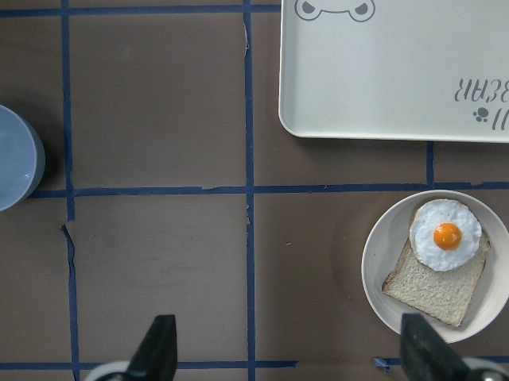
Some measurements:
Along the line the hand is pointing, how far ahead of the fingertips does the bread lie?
12.1 inches
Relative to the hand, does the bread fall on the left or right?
Right
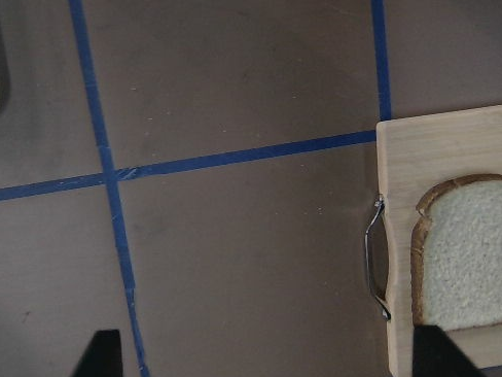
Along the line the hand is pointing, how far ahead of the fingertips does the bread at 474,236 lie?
9.4 inches
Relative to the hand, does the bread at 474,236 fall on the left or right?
Right
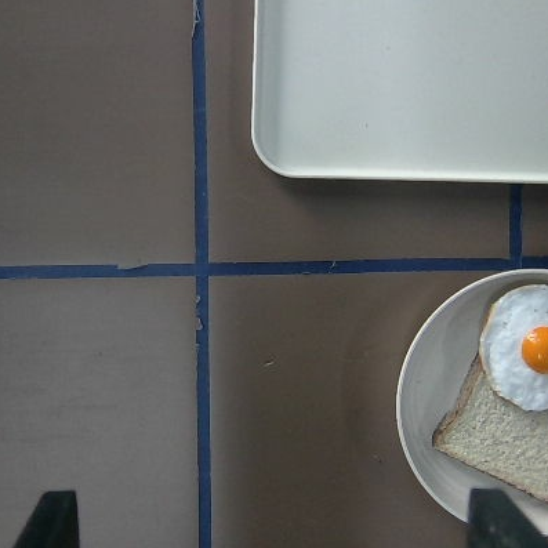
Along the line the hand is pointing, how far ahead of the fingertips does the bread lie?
12.1 inches
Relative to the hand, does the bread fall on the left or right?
Right
